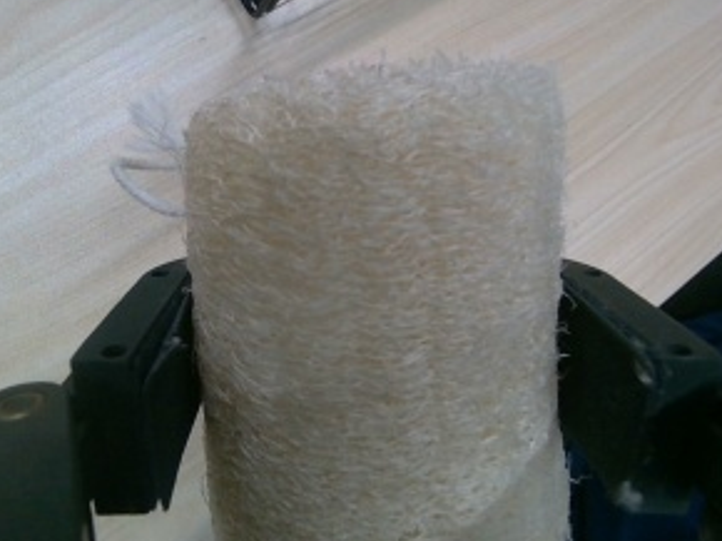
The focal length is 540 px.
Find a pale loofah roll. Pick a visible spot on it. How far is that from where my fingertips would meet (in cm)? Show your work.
Where the fingertips would meet: pixel (365, 295), depth ≈ 11.4 cm
Pale loofah roll: pixel (374, 178), depth ≈ 6.3 cm
Forward = object depth − fingertip depth = 6.3 − 11.4 = -5.1 cm
Right of the fingertips ≈ -0.3 cm
Down from the fingertips ≈ -1.7 cm
Distance = √(forward² + right² + down²) = √((-5.1)² + (-0.3)² + (-1.7)²) = 5.4 cm
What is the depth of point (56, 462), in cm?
5.6
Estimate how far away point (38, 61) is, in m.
0.176
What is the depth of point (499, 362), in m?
0.070
